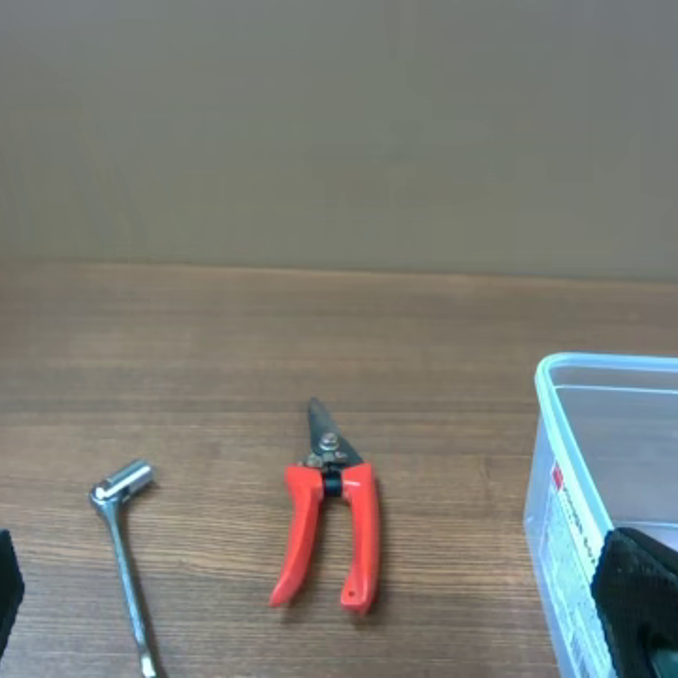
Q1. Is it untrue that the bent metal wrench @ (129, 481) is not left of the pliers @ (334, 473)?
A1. Yes.

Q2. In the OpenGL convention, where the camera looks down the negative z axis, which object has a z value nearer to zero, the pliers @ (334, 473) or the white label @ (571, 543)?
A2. The white label.

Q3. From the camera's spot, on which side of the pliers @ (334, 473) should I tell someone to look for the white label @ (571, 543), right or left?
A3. Right.

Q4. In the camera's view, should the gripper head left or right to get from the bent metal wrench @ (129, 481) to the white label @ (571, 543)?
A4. Right.

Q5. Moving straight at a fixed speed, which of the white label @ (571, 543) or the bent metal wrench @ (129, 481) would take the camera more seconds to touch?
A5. The bent metal wrench.

